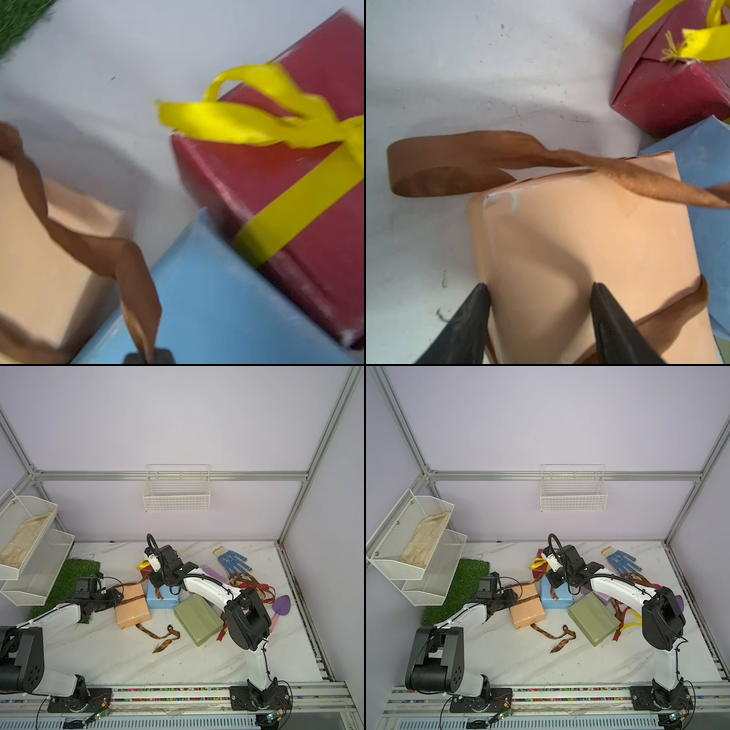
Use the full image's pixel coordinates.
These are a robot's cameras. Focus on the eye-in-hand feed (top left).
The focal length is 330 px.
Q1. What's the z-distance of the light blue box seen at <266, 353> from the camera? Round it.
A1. About 6 inches.

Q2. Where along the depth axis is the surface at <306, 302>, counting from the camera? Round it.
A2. About 7 inches.

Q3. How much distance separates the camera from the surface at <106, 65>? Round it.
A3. About 12 inches.

